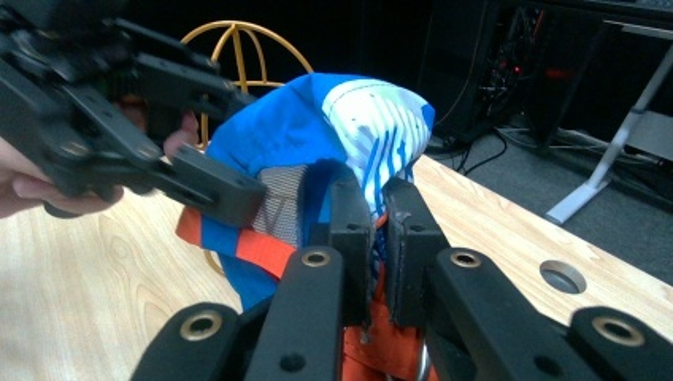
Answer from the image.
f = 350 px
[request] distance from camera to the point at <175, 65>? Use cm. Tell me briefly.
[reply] Seen from the camera, the point at <175, 65> lies at a depth of 18.3 cm.
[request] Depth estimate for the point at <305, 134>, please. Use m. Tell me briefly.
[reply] In camera coordinates, the point at <305, 134> has a depth of 0.117 m.
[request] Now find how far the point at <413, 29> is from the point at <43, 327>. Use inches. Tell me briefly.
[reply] The distance from the point at <43, 327> to the point at <413, 29> is 57.5 in.
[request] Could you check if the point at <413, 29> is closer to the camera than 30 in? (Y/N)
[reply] N.
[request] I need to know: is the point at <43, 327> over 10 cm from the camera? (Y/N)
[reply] Y.
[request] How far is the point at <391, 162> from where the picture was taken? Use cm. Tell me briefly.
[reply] Measured from the camera, the point at <391, 162> is 10.5 cm away.
